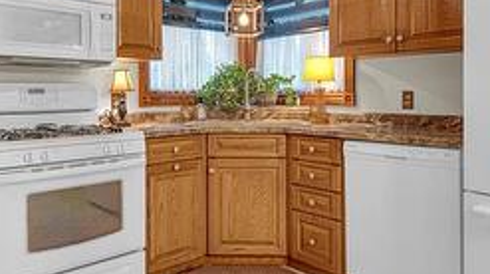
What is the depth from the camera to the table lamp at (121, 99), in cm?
319.9
